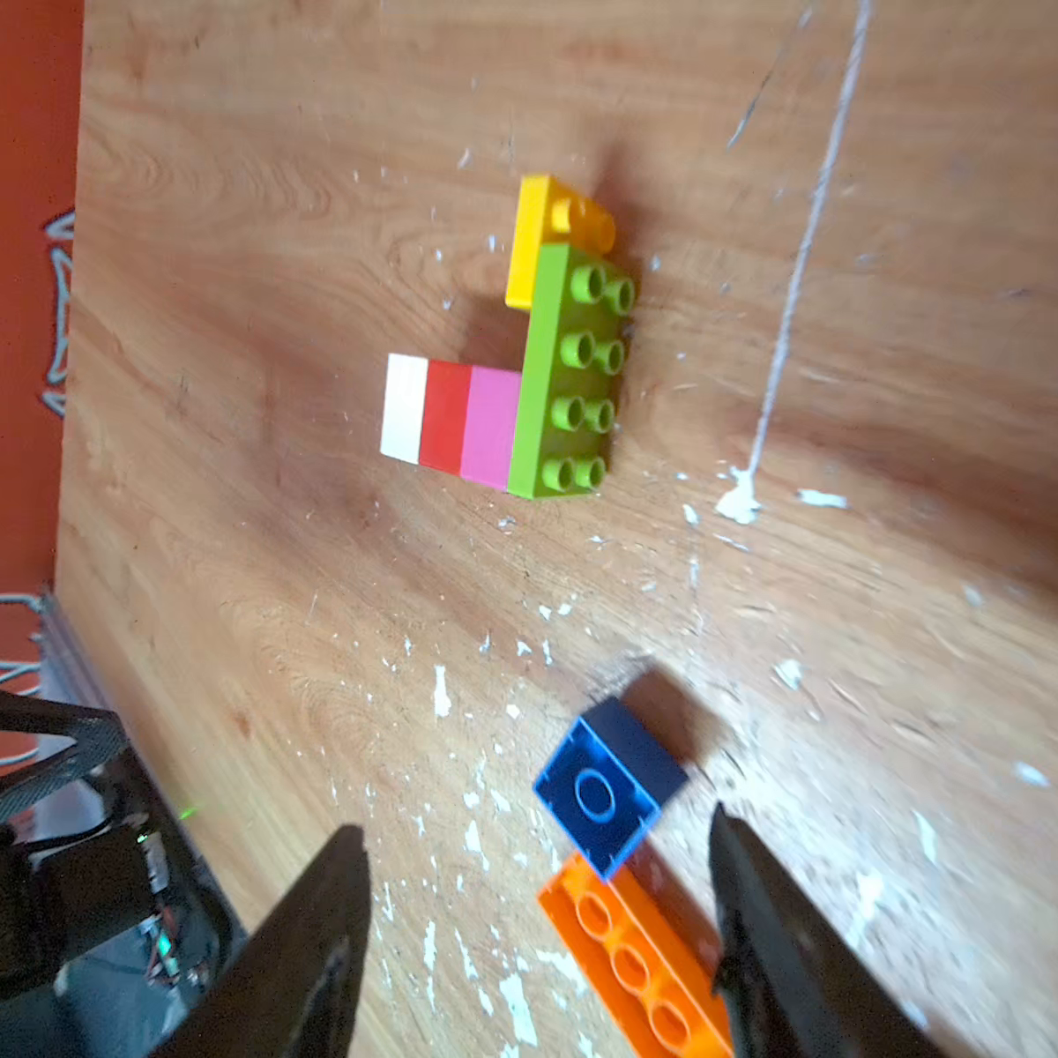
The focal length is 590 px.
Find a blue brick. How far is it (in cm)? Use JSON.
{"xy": [607, 784], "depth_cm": 16.8}
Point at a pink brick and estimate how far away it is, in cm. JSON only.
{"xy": [495, 387], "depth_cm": 17.3}
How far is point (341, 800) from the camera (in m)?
0.29
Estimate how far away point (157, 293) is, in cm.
38.7
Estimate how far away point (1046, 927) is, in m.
0.13
